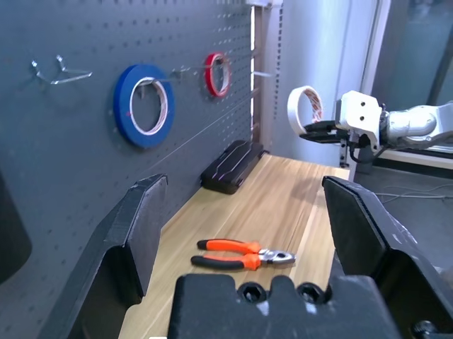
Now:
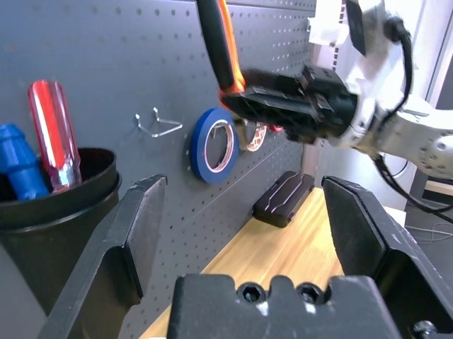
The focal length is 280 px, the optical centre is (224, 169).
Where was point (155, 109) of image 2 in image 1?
[59, 58]
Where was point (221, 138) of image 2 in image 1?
[152, 99]
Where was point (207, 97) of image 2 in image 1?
[126, 50]
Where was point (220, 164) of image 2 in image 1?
[154, 127]
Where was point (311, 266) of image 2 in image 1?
[258, 227]
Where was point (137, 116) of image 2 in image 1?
[34, 64]
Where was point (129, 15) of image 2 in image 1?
out of view
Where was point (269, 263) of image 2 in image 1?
[217, 229]
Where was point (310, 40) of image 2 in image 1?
[247, 2]
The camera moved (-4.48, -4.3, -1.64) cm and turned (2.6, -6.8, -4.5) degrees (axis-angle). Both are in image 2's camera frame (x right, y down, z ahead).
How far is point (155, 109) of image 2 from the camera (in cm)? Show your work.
Match in image 1: (59, 58)
Lens distortion: small
With the camera's turn undone = (59, 58) rotated by (-2.6, 6.8, 4.5) degrees = (111, 68)
Parallax in x = 111 - 155 = -44 px
Pixels from centre = 111 - 224 = -113 px
Depth = (focal length * move right - pixels from centre * move ahead) / parallax = (280 * (-4.48) - (-113) * (-1.64)) / (-44) = (-1254.4 - 185.32) / (-44) = -1439.72 / (-44) = 32.7 cm
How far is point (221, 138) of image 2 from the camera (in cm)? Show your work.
Match in image 1: (152, 99)
Lens distortion: small
With the camera's turn undone = (152, 99) rotated by (-2.6, 6.8, 4.5) degrees = (192, 110)
Parallax in x = 192 - 221 = -29 px
Pixels from centre = 192 - 224 = -32 px
Depth = (focal length * move right - pixels from centre * move ahead) / parallax = (280 * (-4.48) - (-32) * (-1.64)) / (-29) = (-1254.4 - 52.48) / (-29) = -1306.88 / (-29) = 45.1 cm
